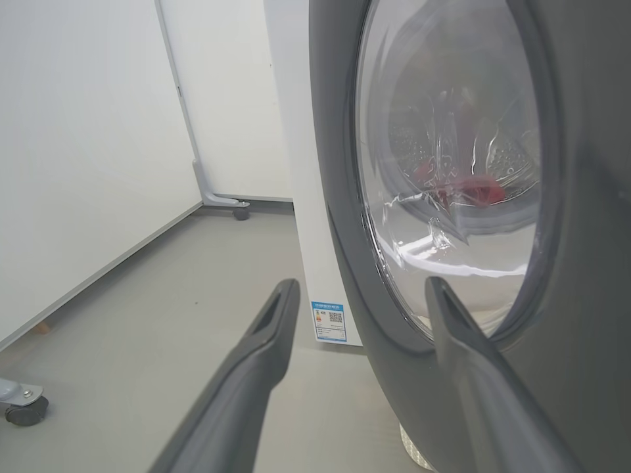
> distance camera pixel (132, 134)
97.7 cm
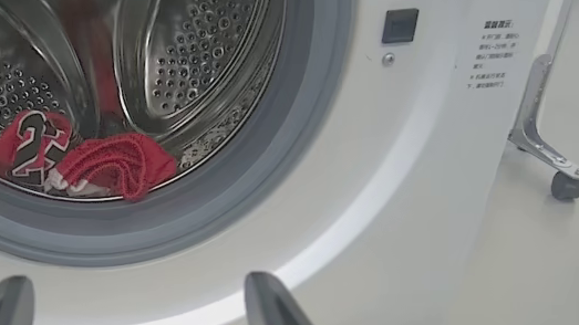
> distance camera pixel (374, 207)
41.8 cm
